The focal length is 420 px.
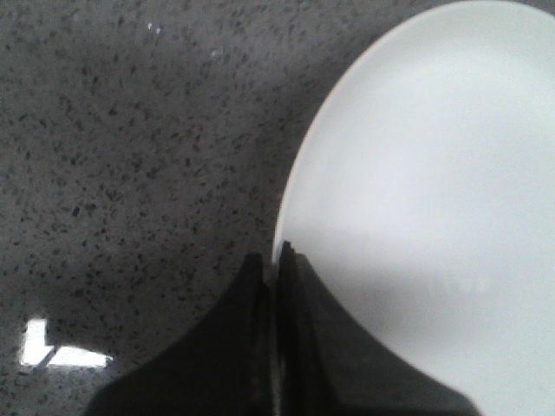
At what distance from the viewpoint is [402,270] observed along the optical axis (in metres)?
0.172

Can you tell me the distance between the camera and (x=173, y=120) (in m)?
0.165

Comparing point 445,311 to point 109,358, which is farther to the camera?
point 445,311

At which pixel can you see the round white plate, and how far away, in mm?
(434,198), 177 mm

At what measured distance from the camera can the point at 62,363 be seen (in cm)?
14.7

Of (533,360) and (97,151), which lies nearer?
(97,151)

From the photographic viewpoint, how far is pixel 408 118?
17.4 cm

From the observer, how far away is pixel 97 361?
15.0 centimetres

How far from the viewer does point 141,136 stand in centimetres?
16.2

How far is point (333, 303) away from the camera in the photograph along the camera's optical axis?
0.089 metres

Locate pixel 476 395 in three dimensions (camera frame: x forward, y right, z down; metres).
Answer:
(0.173, 0.080, 0.083)

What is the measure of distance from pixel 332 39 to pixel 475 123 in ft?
0.231

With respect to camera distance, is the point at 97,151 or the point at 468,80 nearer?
the point at 97,151

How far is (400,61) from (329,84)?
30mm

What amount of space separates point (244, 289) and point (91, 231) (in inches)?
3.26

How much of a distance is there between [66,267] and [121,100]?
6.4 cm

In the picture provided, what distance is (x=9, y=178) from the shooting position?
150 millimetres

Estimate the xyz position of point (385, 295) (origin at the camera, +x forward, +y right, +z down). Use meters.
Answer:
(0.168, 0.042, 0.042)
